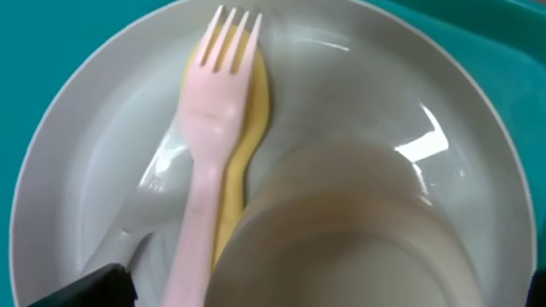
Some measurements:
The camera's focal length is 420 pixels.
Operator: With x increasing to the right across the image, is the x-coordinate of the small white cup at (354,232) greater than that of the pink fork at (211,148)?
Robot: Yes
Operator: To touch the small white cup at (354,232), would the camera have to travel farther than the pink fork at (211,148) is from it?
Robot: No
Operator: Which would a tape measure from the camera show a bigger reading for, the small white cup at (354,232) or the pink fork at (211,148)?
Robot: The pink fork
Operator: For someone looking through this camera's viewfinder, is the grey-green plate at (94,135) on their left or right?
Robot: Left
